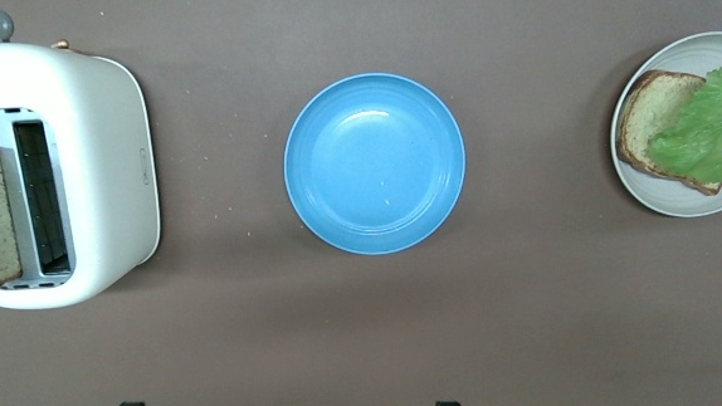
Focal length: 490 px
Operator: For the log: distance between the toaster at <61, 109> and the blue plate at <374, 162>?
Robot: about 31.2 centimeters
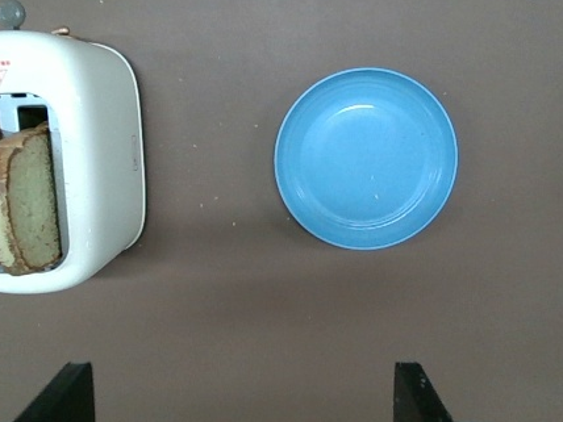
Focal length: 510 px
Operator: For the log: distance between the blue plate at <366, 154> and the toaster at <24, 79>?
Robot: about 34.5 centimeters
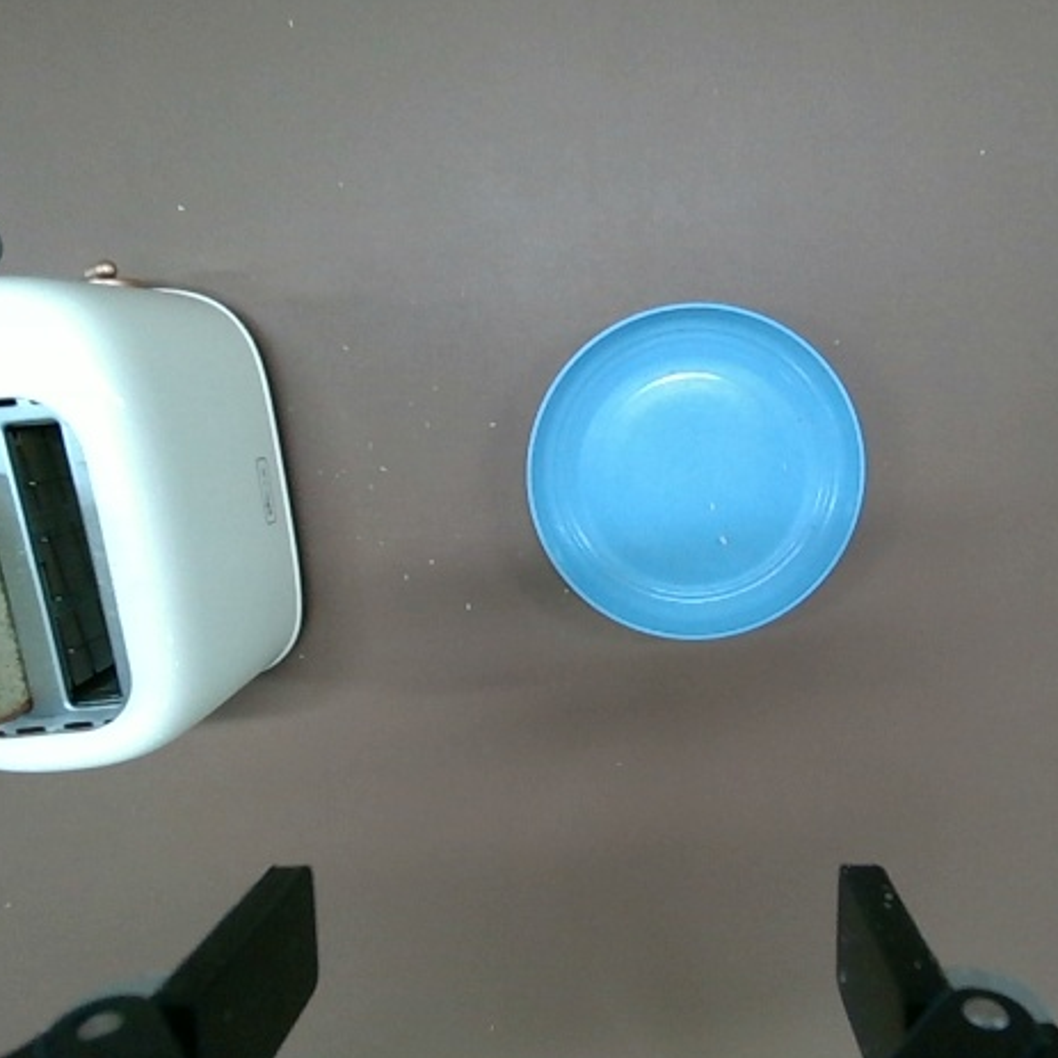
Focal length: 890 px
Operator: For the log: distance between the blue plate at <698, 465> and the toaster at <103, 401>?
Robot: about 30.9 centimeters
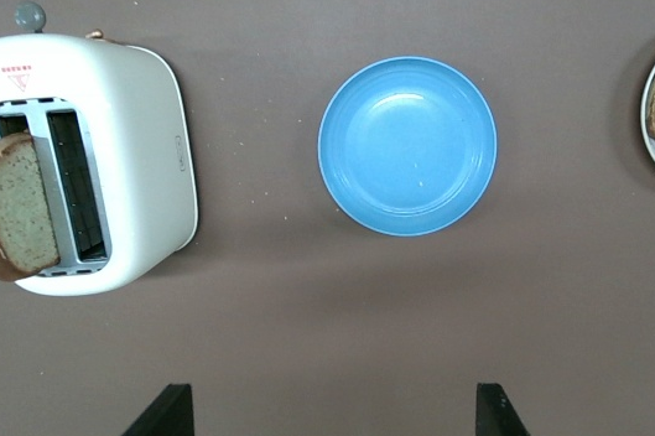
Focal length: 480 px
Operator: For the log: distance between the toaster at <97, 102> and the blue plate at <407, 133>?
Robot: about 30.8 centimeters
